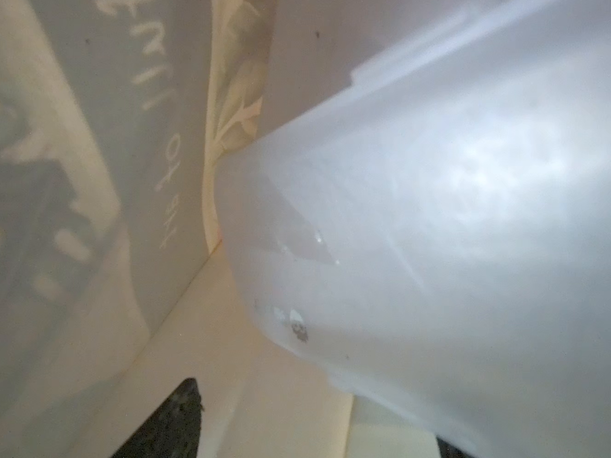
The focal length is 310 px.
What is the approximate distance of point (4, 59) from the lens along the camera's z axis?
0.082 meters

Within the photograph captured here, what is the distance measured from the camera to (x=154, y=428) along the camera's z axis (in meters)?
0.077

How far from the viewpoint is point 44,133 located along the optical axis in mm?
97

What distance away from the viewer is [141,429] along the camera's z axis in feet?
0.252

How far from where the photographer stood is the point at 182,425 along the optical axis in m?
0.087

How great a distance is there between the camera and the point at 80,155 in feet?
0.360

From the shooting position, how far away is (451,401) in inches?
3.17

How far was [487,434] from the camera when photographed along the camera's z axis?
7.1cm
